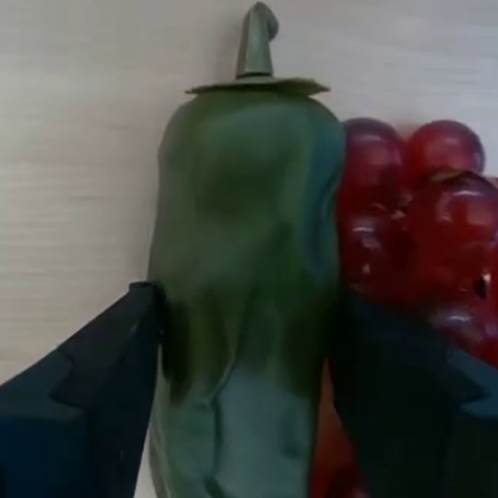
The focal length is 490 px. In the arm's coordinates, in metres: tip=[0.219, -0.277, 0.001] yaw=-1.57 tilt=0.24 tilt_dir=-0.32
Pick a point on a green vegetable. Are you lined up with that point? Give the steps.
Green vegetable: pixel (244, 241)
Where the gripper would land: (233, 310)
Error right in the image ≈ -0.002 m
Error up in the image ≈ 0.019 m
Image right, in the arm's axes = (cos(yaw), sin(yaw)) = (cos(-1.57), sin(-1.57)) = (0.001, -1.000)
Image up, in the arm's axes = (-sin(yaw), cos(yaw)) = (1.000, 0.001)
Move = error right * image right + error up * image up = -0.002 * (0.001, -1.000) + 0.019 * (1.000, 0.001) = (0.019, 0.002) m
Target = tip + move = (0.219, -0.277) + (0.019, 0.002) = (0.238, -0.275) m
Length of the move = sqrt(0.019^2 + 0.002^2) = 0.019 m
Lined up (within 0.02 m)? 0.019 < 0.02, so yes
